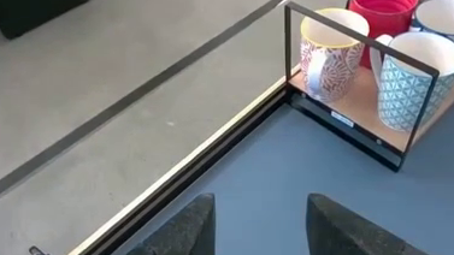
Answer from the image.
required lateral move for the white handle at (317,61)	right
